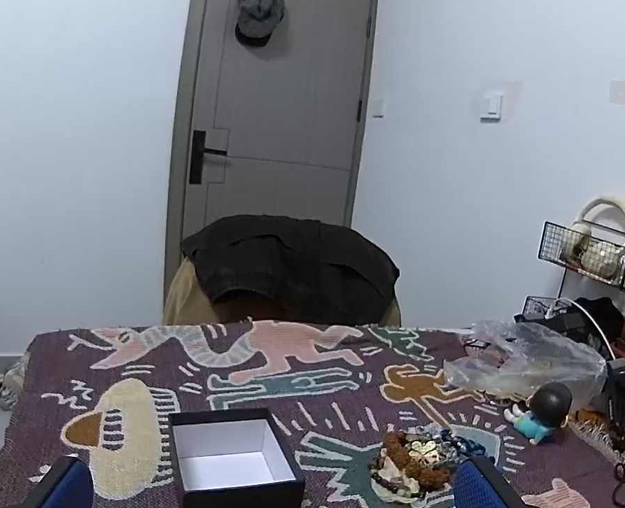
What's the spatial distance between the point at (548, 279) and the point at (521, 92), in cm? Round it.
The distance is about 58 centimetres.
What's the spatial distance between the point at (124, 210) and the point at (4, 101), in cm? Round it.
The distance is about 75 centimetres.
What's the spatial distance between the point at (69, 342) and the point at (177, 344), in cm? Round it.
The distance is about 17 centimetres.
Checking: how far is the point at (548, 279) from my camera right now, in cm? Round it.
109 centimetres, roughly.
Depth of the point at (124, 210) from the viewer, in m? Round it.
Its depth is about 1.72 metres.
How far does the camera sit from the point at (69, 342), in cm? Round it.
The camera is 57 centimetres from the point at (69, 342).
